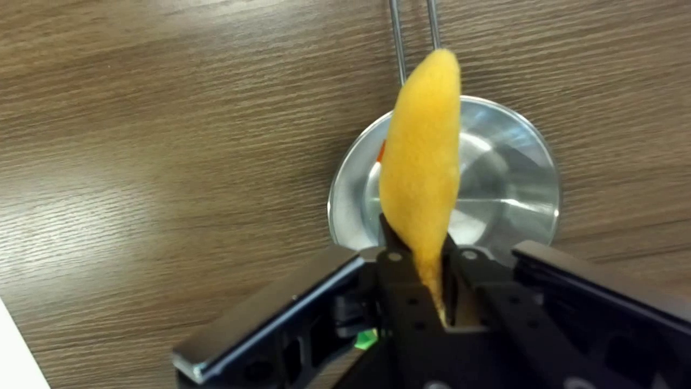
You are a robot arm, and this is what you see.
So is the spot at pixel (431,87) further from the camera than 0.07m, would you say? Yep.
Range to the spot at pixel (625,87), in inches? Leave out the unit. 9.4
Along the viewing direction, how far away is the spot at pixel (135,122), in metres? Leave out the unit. 0.257
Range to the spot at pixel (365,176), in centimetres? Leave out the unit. 25.0
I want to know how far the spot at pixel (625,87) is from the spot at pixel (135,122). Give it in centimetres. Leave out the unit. 30.6
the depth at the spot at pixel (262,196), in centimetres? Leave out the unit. 27.2
